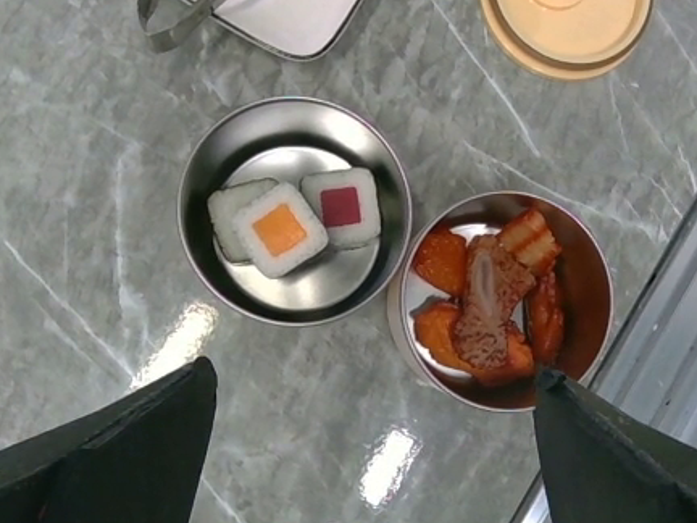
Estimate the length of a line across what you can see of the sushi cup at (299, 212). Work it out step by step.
Physical span ≈ 11.4 cm
Edges: (179, 212), (410, 212)
Span in the image = 410 - 179 = 231 px
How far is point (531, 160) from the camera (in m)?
0.399
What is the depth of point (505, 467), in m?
0.389
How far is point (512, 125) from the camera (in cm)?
39.9
